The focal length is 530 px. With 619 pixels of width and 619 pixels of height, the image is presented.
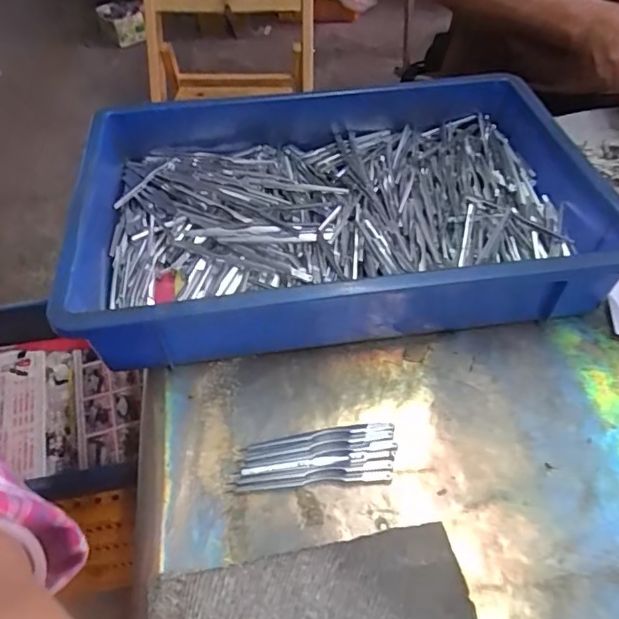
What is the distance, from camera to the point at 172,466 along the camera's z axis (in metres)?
0.359

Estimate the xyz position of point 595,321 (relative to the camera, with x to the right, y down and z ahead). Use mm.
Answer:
(235, 10, 432)

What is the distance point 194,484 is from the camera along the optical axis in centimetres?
34.9

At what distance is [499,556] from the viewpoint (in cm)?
31.4

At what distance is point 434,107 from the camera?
0.546 m

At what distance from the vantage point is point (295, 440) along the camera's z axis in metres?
0.366

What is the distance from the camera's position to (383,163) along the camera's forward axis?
20.95 inches

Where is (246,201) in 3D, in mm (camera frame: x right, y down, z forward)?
(-58, -101, 495)

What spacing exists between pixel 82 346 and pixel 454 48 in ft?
2.433

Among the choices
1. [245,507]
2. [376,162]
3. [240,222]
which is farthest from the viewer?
[376,162]

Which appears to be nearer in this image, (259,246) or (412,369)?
(412,369)

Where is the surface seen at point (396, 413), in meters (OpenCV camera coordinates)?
(0.063, 0.075, 0.378)

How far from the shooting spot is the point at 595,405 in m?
0.379

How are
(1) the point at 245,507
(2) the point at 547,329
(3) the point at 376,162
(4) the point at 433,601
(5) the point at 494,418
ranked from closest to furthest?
(4) the point at 433,601
(1) the point at 245,507
(5) the point at 494,418
(2) the point at 547,329
(3) the point at 376,162

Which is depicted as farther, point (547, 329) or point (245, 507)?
point (547, 329)

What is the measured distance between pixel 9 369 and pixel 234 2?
33.24 inches

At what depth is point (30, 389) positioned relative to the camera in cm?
72.7

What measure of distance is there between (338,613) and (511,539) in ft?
0.441

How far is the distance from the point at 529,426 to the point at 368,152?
32.0 cm

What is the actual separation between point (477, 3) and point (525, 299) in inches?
19.75

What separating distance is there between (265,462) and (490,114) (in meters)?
0.433

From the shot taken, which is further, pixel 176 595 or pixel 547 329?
pixel 547 329

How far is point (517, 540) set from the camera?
12.57 inches
